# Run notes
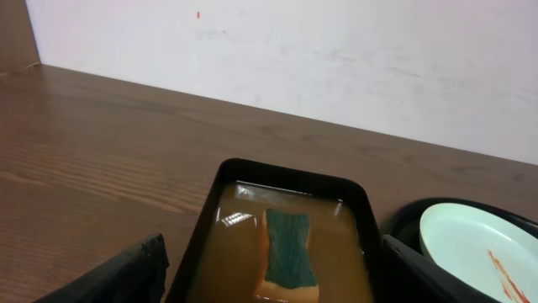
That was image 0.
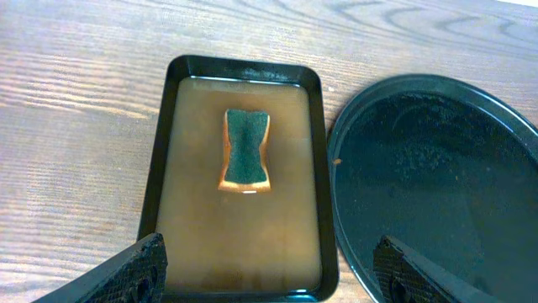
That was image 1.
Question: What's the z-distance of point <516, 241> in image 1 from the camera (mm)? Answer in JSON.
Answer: {"answer_mm": 334}

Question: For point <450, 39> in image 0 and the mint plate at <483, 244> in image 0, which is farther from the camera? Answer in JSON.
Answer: {"answer": "point <450, 39> in image 0"}

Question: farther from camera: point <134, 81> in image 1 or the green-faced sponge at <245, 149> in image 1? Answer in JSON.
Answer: {"answer": "point <134, 81> in image 1"}

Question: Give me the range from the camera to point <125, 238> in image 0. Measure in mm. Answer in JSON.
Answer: {"answer_mm": 270}

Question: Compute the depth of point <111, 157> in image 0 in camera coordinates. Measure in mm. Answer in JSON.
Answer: {"answer_mm": 373}

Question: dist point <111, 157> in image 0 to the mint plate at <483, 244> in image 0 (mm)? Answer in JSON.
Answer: {"answer_mm": 506}

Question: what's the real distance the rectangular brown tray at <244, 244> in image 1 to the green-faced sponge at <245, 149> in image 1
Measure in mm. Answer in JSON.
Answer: {"answer_mm": 101}

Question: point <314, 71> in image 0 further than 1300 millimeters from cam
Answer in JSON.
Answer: {"answer": false}

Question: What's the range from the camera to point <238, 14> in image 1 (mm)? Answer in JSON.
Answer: {"answer_mm": 424}

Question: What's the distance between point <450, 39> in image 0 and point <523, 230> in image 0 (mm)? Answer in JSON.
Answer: {"answer_mm": 346}

